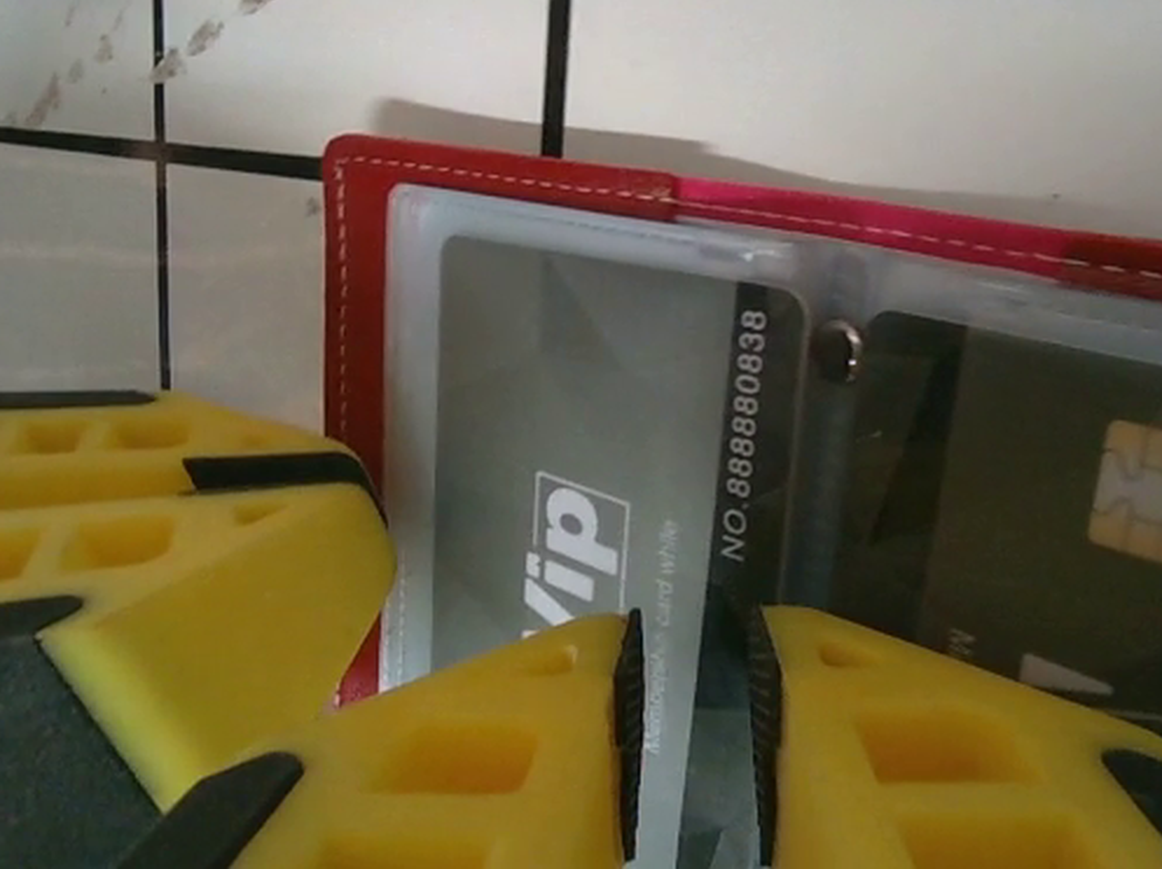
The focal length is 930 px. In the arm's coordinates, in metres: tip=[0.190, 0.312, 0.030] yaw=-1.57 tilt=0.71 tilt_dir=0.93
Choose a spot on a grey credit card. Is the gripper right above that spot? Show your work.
Grey credit card: at (602, 477)
Going straight down, the gripper lands at: (740, 631)
Error right in the image ≈ -0.019 m
Error up in the image ≈ 0.014 m
Image right, in the arm's axes = (cos(yaw), sin(yaw)) = (cos(-1.57), sin(-1.57)) = (0.001, -1.000)
Image up, in the arm's axes = (-sin(yaw), cos(yaw)) = (1.000, 0.001)
Move = error right × image right + error up × image up = -0.019 × (0.001, -1.000) + 0.014 × (1.000, 0.001) = (0.014, 0.019) m
New position = tip + move = (0.190, 0.312) + (0.014, 0.019) = (0.204, 0.331) m
Distance to move = √(0.014² + 0.019²) = 0.024 m
Lined up (within 0.02 m)? 0.024 ≥ 0.02, so no
